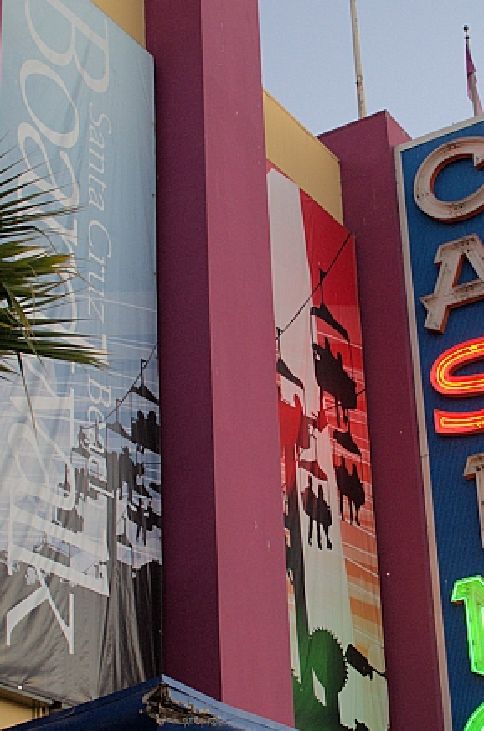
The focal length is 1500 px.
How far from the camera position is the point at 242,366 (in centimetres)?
1466

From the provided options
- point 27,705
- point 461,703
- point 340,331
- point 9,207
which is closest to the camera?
point 9,207

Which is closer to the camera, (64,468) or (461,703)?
(64,468)

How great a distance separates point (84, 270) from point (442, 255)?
17.6 ft

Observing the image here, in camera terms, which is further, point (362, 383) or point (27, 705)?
point (362, 383)

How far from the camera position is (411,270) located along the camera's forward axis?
58.7 ft

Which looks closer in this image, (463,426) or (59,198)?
(59,198)

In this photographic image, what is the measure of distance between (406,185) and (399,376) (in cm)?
235

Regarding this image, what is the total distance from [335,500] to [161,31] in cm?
550

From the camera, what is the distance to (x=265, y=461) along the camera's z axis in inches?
573

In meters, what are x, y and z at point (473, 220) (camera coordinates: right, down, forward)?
(2.75, -1.72, 17.84)

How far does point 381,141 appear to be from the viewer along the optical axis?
19724mm

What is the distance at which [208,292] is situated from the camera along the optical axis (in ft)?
47.8

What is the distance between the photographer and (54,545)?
1257cm

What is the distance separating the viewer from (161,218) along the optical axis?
1537cm

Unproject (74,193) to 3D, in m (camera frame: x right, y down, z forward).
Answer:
(-1.53, -1.57, 14.11)

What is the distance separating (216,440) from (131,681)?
2.42 meters

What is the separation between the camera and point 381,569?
17734 millimetres

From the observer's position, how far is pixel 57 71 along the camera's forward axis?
47.4ft

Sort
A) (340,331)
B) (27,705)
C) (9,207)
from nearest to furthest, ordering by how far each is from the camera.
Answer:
(9,207), (27,705), (340,331)

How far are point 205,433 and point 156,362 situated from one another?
1.02 metres

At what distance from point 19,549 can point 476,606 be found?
558 cm

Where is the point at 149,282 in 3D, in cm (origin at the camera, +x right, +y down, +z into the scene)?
(-90, -81, 1496)
